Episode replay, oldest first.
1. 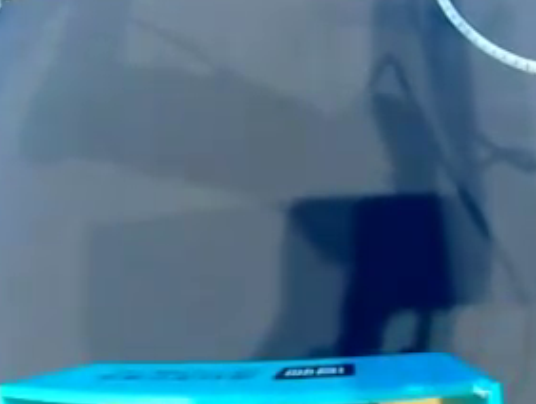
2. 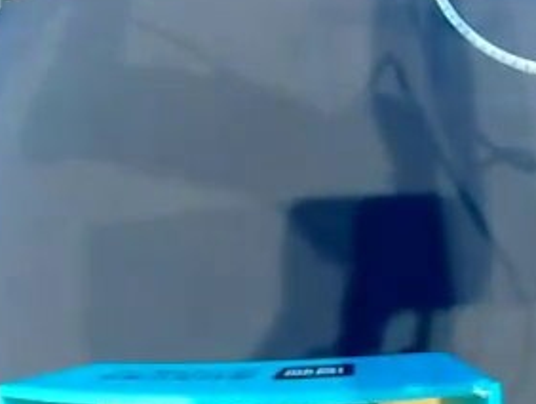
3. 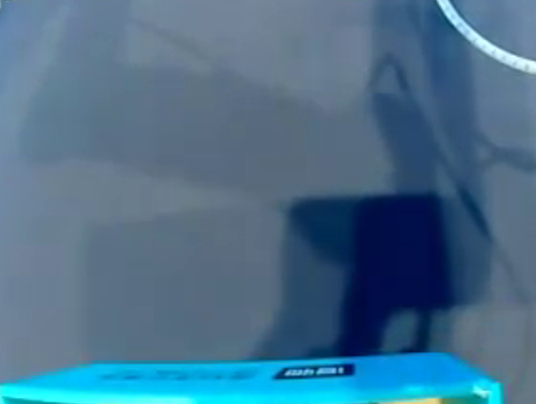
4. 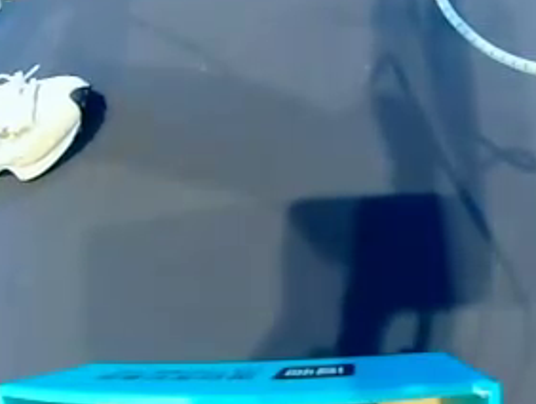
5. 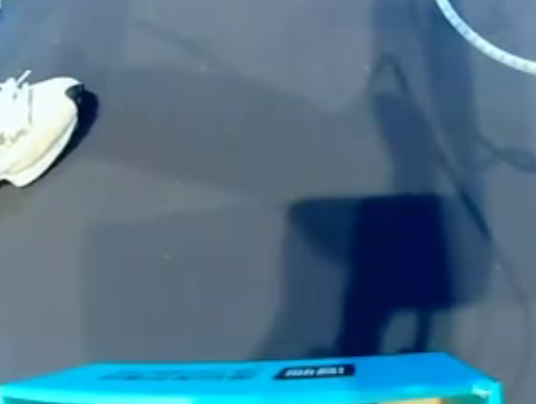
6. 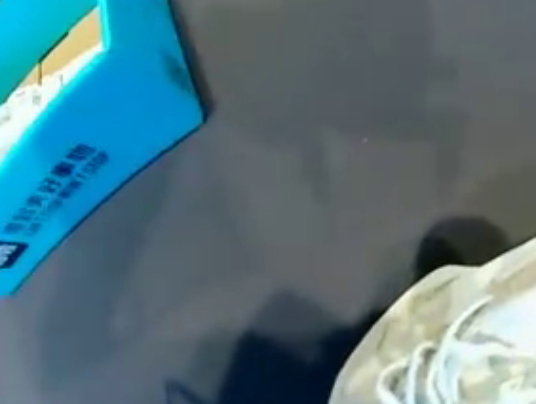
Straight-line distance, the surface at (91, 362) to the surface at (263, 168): 27.4 cm.
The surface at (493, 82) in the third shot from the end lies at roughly 36.4 cm from the camera.
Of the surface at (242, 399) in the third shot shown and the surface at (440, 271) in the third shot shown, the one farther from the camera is the surface at (440, 271) in the third shot shown.
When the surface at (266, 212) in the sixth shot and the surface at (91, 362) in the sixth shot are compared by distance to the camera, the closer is the surface at (266, 212) in the sixth shot.
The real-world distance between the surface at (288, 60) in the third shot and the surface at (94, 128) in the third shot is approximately 23.9 cm.
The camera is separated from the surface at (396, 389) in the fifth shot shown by 18.8 cm.
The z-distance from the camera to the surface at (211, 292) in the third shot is 36.9 cm.
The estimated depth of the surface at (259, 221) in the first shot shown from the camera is 37.5 cm.
